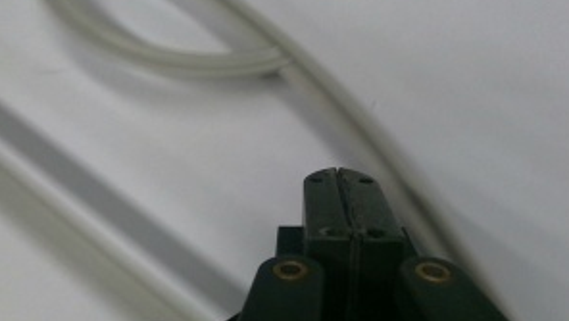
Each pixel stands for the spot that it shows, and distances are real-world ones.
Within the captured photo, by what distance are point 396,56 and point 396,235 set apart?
0.096m

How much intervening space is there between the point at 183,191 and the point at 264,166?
29 mm

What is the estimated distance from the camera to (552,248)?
13.1cm

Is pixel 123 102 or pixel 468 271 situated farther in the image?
pixel 123 102

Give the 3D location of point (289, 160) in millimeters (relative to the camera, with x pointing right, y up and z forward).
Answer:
(2, 0, 145)

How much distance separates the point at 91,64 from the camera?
6.28 inches

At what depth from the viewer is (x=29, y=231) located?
0.143 metres

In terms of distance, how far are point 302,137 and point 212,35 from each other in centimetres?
5.3

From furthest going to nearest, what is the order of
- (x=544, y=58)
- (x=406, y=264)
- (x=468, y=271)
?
(x=544, y=58) > (x=468, y=271) > (x=406, y=264)

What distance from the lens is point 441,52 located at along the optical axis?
0.503ft

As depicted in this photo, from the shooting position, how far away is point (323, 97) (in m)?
0.150

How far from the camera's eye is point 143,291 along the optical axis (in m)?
0.135

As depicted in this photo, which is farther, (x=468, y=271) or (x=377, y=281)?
(x=468, y=271)

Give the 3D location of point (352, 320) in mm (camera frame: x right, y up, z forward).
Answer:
(13, -30, 76)

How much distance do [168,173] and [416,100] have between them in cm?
9.1

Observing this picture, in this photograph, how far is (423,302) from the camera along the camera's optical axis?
2.43 inches

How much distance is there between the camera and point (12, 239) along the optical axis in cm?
14.2

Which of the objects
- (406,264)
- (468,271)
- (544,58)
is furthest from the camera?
(544,58)

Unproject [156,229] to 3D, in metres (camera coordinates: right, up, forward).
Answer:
(-0.043, -0.023, 0.140)

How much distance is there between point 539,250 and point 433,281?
0.285 feet

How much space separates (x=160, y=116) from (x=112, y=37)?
38 millimetres

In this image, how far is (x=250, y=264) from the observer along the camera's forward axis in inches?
5.33

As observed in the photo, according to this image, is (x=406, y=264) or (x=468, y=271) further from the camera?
(x=468, y=271)
